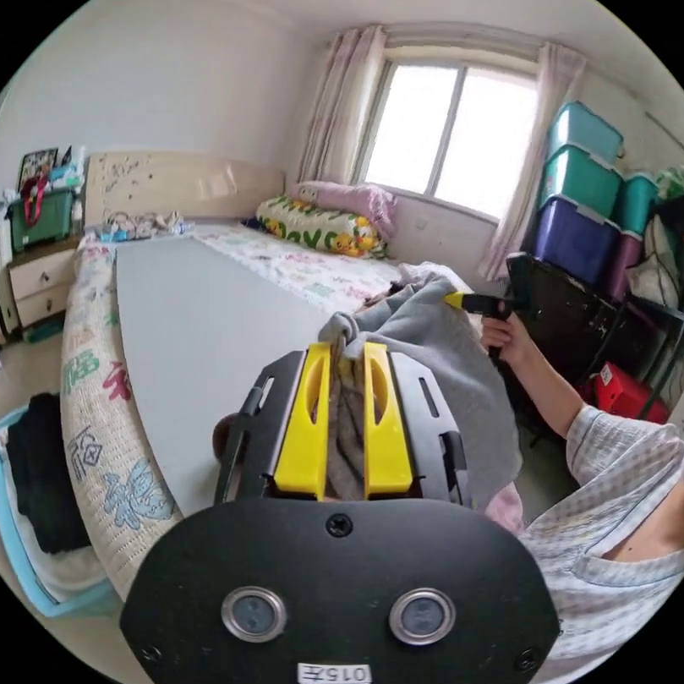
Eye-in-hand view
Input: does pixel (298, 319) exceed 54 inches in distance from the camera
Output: no
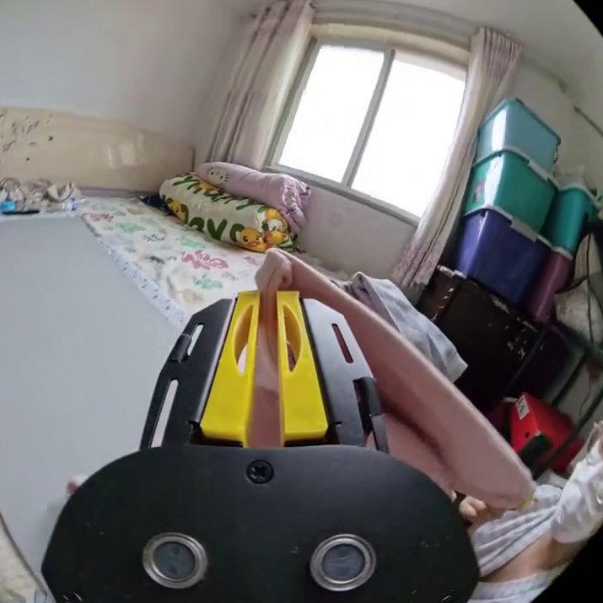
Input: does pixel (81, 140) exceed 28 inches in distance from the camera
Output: yes
